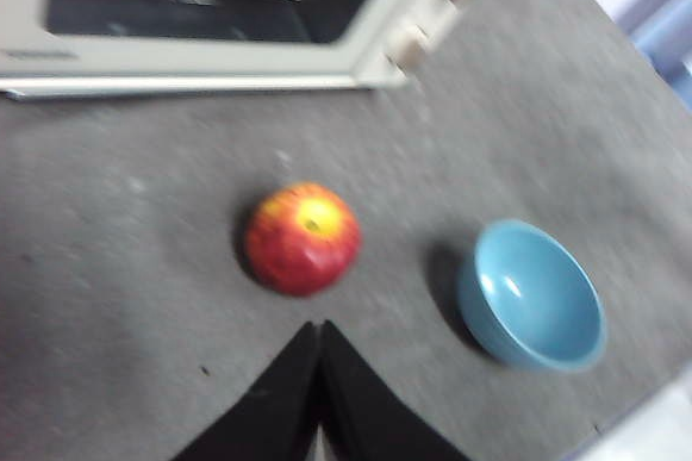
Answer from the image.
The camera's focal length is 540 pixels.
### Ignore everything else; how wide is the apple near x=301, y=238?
Looks like 0.080 m.

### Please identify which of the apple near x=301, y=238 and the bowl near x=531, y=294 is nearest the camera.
The apple is closest.

